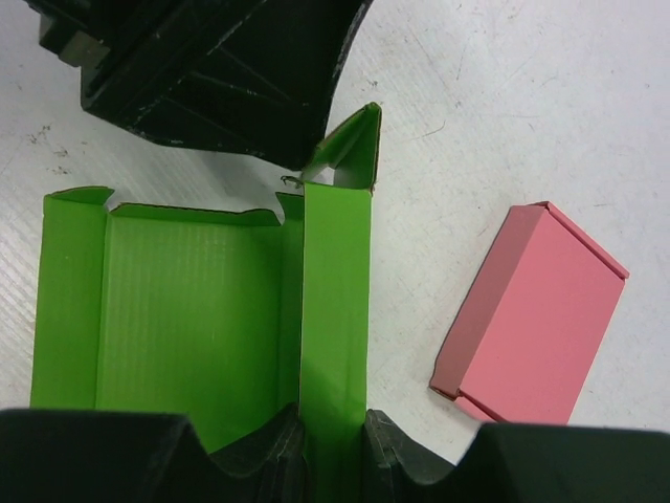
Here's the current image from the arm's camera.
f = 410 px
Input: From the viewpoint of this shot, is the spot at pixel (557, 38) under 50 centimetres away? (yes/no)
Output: yes
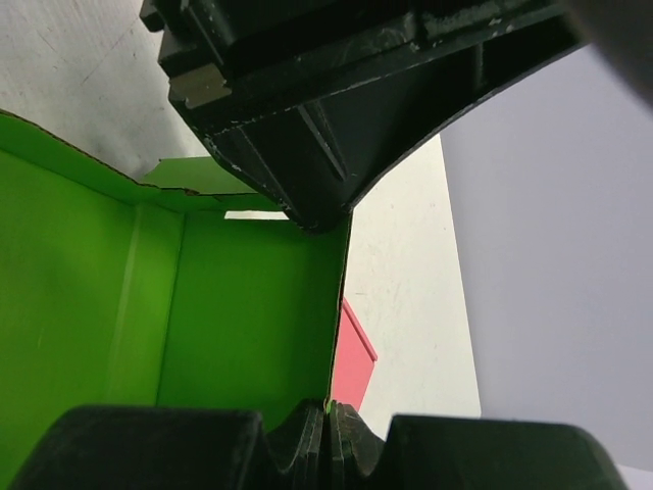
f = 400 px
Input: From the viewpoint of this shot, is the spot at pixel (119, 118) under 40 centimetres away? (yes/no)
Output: yes
